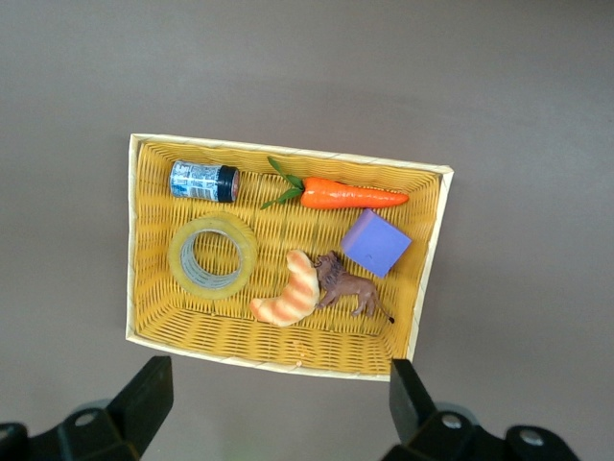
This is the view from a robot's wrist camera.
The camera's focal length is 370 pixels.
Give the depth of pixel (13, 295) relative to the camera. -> Roughly 56.0 cm.
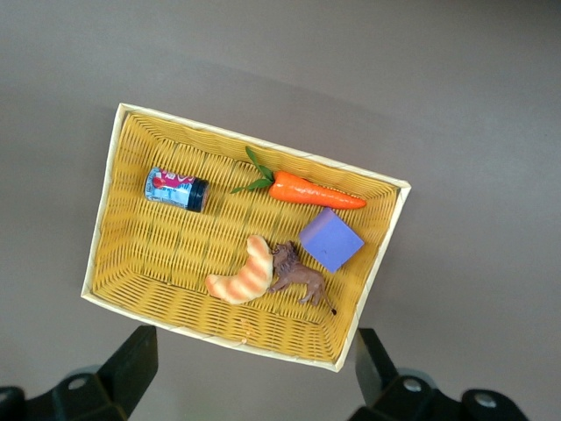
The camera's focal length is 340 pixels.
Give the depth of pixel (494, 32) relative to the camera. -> Roughly 47.1 cm.
